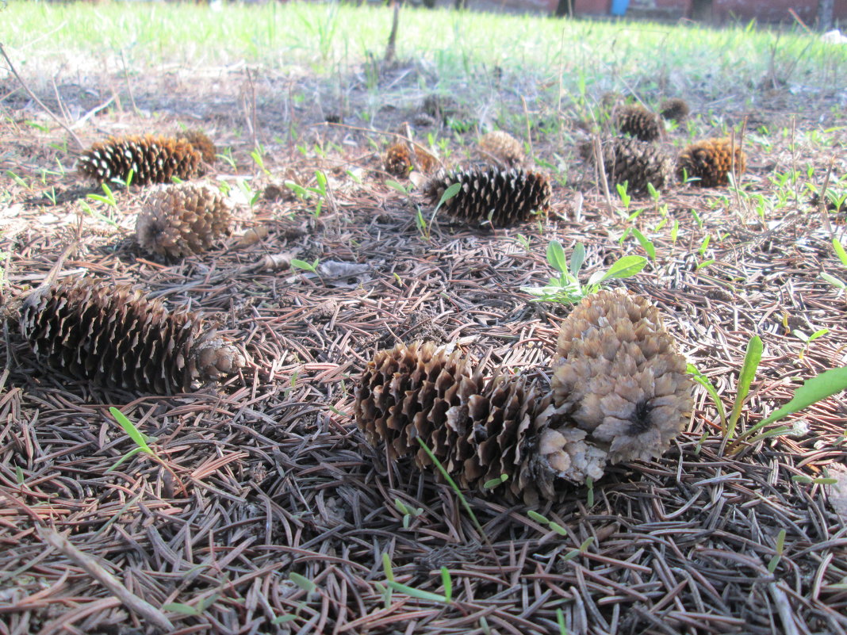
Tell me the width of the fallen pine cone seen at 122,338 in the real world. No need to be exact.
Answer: 4 cm
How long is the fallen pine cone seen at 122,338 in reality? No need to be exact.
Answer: 10 cm
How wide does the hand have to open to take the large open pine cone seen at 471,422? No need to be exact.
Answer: 4 cm
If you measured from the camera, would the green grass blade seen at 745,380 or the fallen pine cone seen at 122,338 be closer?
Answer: the green grass blade
